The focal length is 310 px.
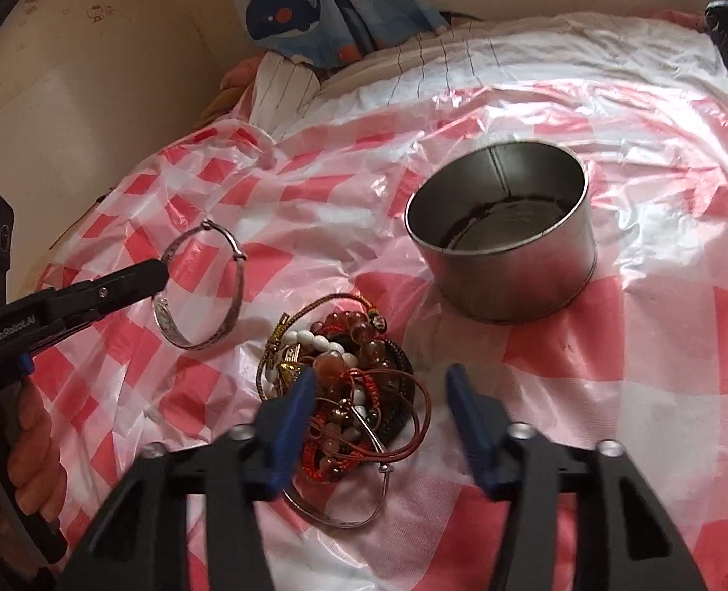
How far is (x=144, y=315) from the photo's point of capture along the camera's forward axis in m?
0.316

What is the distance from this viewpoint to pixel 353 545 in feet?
0.337

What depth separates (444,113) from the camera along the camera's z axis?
0.992ft

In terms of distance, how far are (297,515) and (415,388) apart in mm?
86

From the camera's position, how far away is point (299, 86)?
65.1cm

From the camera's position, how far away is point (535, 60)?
38.3 centimetres

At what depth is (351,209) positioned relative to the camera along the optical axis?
0.238 m

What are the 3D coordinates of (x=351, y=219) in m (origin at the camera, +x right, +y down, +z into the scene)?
(-0.009, -0.057, 0.233)

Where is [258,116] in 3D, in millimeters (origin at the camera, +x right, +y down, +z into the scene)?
(-232, -384, 567)

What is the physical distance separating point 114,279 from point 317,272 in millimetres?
139

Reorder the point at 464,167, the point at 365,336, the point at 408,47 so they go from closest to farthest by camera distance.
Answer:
1. the point at 365,336
2. the point at 464,167
3. the point at 408,47

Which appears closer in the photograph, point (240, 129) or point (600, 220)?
point (600, 220)

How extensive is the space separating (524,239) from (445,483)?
142mm

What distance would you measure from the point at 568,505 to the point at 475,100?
373 mm

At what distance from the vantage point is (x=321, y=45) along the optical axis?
0.667m

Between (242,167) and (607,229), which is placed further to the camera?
(242,167)

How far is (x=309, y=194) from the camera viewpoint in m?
0.262

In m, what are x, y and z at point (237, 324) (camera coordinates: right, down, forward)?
(-0.088, 0.020, 0.203)

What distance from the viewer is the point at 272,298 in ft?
0.681

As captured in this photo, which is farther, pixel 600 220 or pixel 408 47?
pixel 408 47

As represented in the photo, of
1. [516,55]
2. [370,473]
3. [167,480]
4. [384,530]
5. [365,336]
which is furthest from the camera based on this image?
[516,55]

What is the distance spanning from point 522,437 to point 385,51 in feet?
2.921

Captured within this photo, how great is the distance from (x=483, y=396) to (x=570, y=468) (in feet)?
0.124
